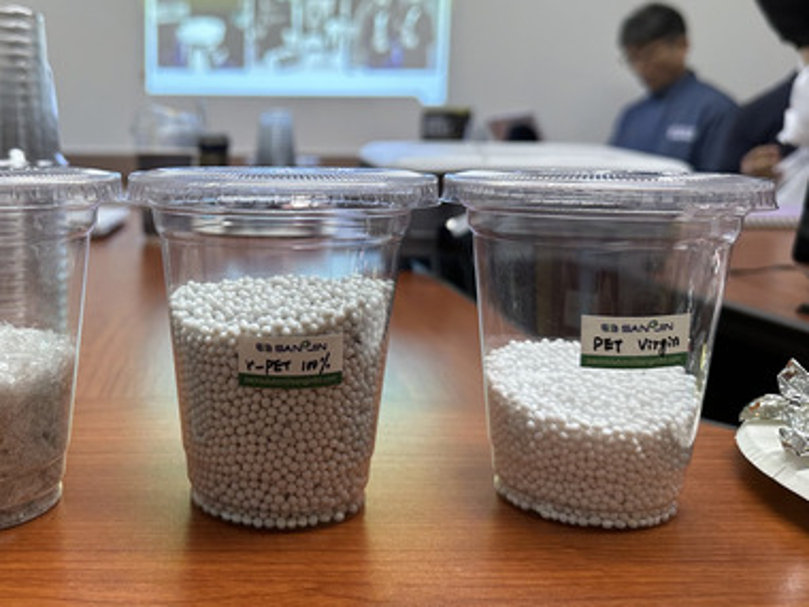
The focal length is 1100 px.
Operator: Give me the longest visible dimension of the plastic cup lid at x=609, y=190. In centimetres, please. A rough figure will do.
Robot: 10 cm
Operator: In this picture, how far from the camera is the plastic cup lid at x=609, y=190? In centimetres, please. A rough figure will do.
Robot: 33 cm
